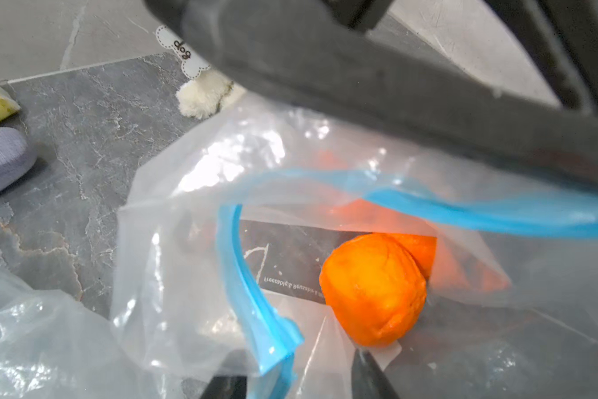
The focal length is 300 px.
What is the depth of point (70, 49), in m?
0.451
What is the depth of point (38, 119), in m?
0.350
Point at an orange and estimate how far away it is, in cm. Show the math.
Pixel: (370, 277)
Edges: (334, 314), (416, 262)
Span in the image = sqrt((416 - 334)**2 + (314 - 262)**2) = 97 px
Physical span ~ 6.0 cm
Distance = focal length * physical span / span in the image = 300 * 6.0 / 97 = 18.6 cm
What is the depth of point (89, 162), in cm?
31.5
